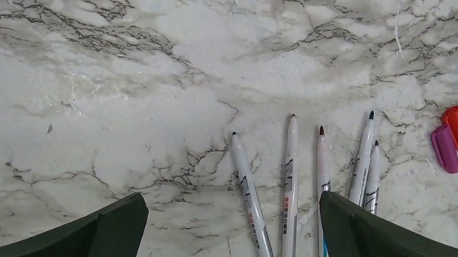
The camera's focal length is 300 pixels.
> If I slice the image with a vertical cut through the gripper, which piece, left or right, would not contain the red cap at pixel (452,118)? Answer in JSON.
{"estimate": "left"}
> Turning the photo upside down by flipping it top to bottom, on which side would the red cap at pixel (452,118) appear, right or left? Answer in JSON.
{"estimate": "right"}
